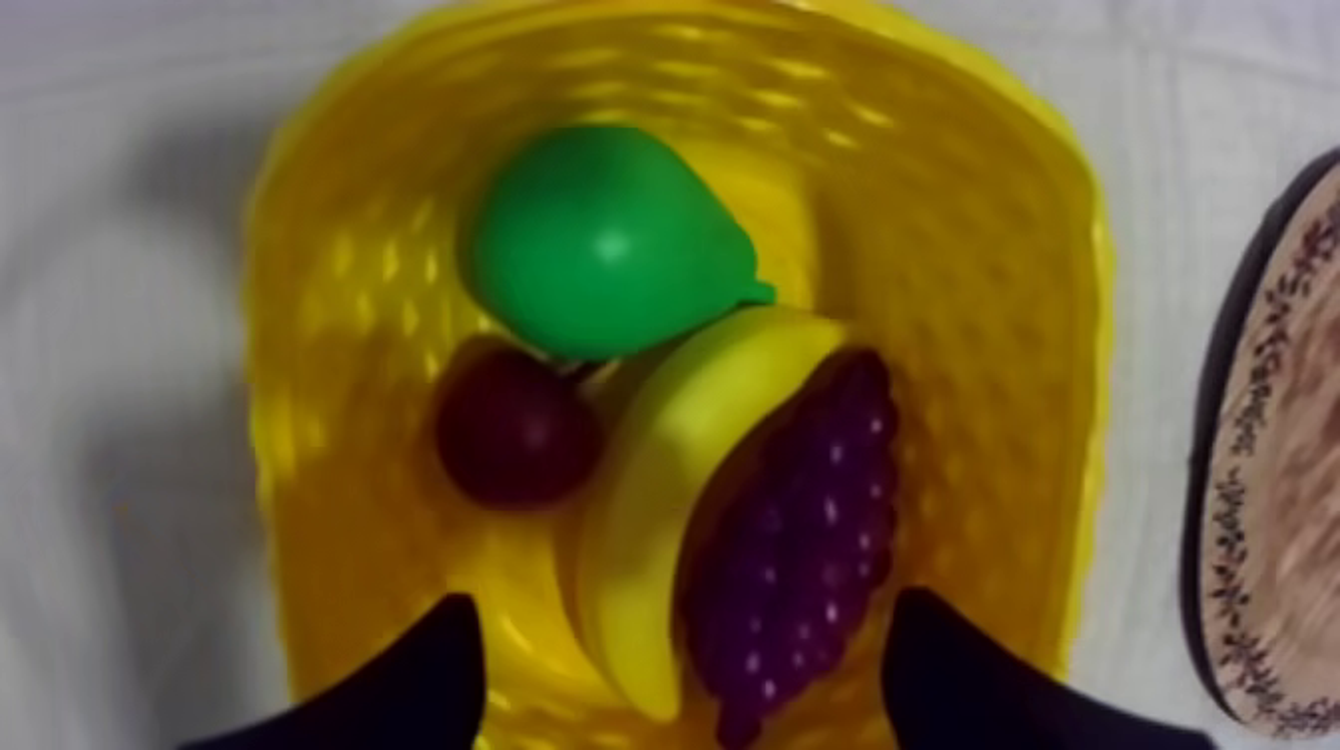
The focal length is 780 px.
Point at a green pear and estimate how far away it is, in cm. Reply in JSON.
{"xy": [597, 240], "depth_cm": 19.5}
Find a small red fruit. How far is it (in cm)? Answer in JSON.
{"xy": [515, 427], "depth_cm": 21.7}
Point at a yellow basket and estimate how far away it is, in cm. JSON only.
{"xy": [1009, 188], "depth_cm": 16.9}
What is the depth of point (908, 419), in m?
0.23
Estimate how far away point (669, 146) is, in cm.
20.9
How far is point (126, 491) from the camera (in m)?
0.25
